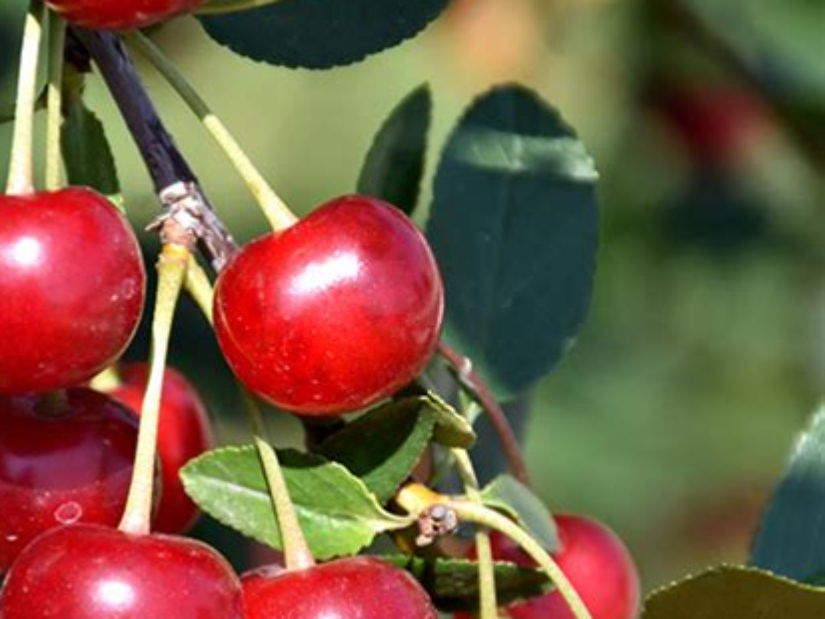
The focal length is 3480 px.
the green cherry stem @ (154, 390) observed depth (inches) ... 10.8
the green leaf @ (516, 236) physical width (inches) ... 0.7
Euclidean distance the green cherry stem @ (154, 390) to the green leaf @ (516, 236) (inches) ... 3.2
